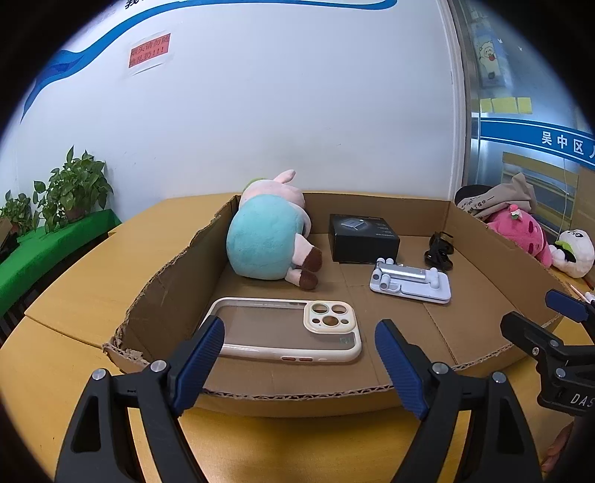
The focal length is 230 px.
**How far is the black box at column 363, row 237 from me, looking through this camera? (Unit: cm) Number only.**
31.8

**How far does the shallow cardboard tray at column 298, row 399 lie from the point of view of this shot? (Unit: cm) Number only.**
10.2

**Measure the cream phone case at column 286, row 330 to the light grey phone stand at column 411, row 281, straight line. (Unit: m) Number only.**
0.169

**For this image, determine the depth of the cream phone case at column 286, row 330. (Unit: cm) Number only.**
21.2

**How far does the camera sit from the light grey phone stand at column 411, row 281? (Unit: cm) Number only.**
26.3

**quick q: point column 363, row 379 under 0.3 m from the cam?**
yes

